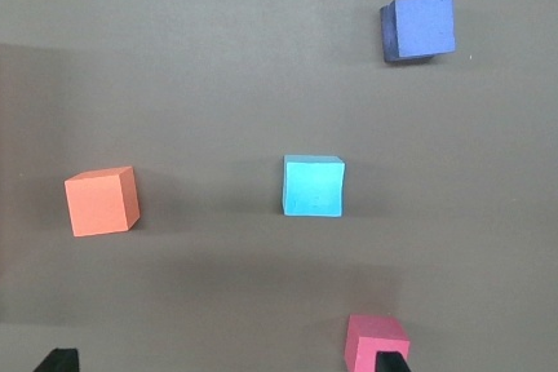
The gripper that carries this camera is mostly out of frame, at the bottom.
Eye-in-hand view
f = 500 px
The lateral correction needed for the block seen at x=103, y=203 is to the left.
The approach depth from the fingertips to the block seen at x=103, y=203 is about 14.5 inches.
